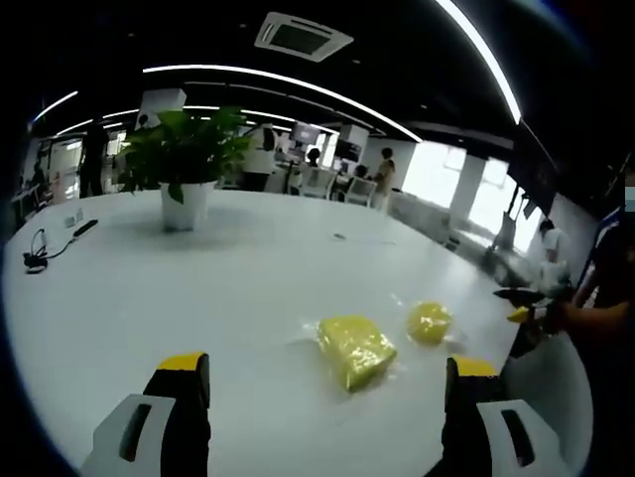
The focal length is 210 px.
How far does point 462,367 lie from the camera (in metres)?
0.078

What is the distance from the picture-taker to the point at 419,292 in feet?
1.579

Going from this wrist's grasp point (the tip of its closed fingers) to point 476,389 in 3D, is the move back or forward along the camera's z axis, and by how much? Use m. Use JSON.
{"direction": "back", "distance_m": 0.064}

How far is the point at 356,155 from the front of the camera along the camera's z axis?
3682 millimetres

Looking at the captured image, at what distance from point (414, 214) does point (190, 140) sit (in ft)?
4.304

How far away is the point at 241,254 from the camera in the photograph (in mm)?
425

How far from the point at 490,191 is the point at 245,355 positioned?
5.107 meters

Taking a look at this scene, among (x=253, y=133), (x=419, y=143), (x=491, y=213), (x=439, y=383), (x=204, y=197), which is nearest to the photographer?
(x=439, y=383)

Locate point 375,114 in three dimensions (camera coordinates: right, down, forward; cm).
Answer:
(107.6, -328.1, 386.6)

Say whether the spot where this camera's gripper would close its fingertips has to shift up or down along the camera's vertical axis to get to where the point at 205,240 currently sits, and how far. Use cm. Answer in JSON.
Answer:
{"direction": "up", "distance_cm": 9.4}

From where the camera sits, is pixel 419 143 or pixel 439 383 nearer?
pixel 439 383

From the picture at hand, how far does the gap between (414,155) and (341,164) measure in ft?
8.723

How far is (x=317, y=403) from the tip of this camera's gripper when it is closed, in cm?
12.3

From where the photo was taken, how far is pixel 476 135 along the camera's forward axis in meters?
2.909

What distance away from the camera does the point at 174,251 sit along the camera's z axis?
1.166 feet

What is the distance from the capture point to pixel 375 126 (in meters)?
5.320

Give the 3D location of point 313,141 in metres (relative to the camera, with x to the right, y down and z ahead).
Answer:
(-0.257, -2.006, 3.182)

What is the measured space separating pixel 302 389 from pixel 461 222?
4.968 meters

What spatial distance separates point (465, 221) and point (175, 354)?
16.663ft

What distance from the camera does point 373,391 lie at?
0.217m

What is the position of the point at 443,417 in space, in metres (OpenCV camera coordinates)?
(0.148, 0.204, 0.182)

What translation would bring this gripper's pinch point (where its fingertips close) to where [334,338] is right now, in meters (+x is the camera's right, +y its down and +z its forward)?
(0.010, 0.042, 0.111)

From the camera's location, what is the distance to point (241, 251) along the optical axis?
0.435m

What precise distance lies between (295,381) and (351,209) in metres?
1.095

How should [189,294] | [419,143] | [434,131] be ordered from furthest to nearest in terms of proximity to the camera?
[419,143]
[434,131]
[189,294]

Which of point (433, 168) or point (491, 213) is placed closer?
point (491, 213)

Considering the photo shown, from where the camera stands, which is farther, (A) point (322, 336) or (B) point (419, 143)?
(B) point (419, 143)
